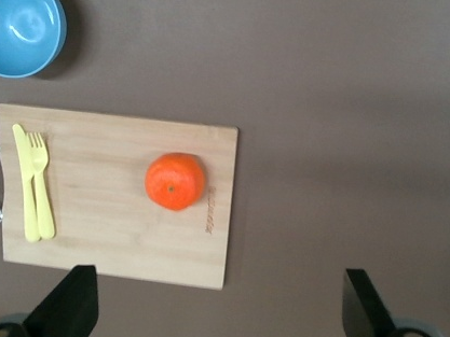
> Left/right offset of the small round bright orange fruit with respect to the end effector? [centimeters]
7.9 cm left
> Given the gripper's current pointing direction, how far ahead of the fingertips is the small round bright orange fruit? [centimeters]
35.4 cm
